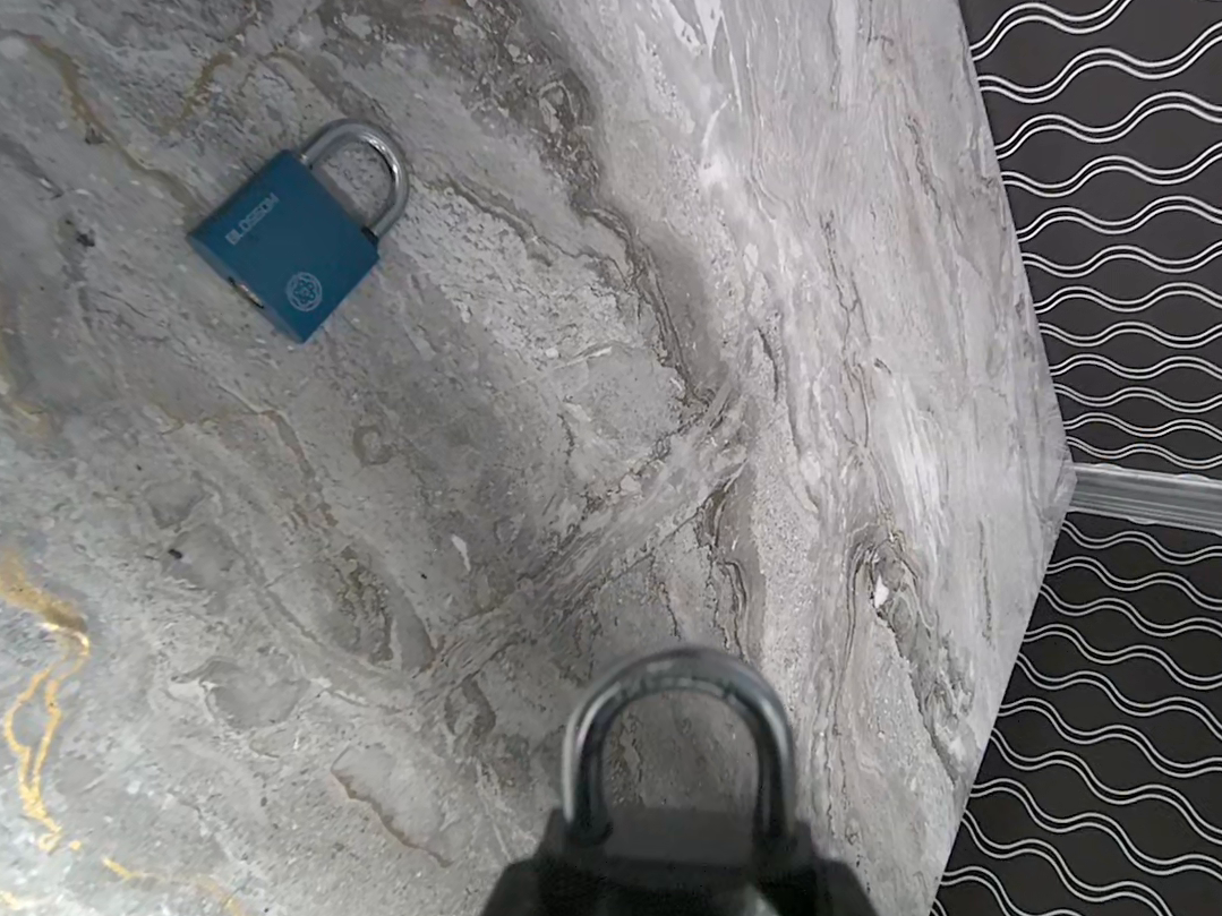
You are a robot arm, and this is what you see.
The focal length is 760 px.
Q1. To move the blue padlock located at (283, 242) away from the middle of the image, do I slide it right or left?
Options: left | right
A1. left

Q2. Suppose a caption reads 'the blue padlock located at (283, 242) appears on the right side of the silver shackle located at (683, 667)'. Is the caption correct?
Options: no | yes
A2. no

